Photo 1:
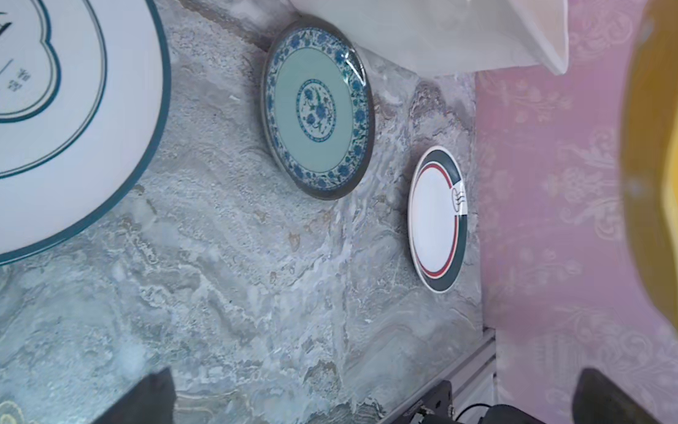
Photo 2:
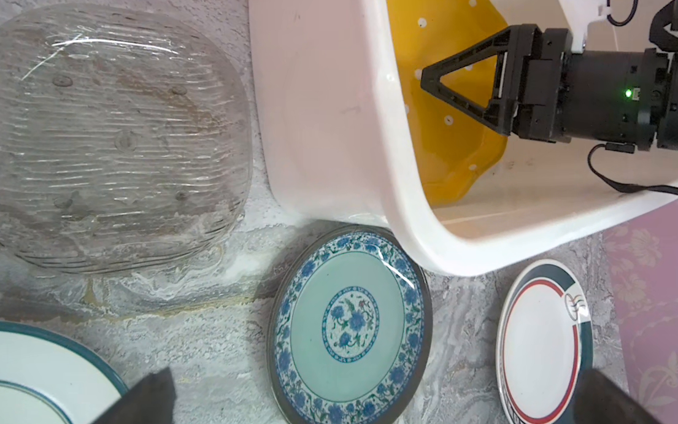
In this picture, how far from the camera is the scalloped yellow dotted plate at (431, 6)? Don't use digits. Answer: Thirteen inches
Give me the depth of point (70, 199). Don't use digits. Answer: Ten inches
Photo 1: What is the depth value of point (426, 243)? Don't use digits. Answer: Twenty-two inches
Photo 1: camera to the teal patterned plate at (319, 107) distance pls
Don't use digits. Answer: Fifteen inches
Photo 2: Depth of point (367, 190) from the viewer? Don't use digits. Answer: Eight inches
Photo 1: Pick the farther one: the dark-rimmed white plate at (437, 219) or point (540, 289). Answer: Point (540, 289)
